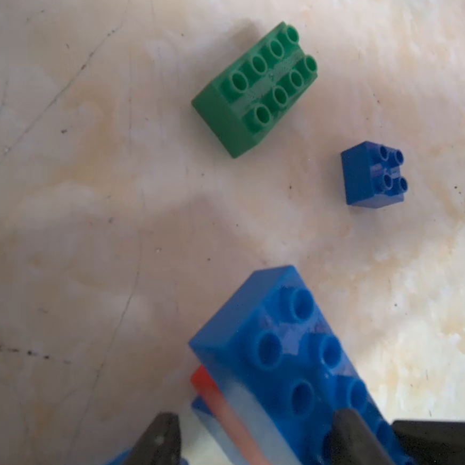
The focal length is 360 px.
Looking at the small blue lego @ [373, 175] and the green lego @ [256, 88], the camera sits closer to the green lego.
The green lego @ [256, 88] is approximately 3.0 cm in width.
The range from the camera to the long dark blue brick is 10.0 cm.
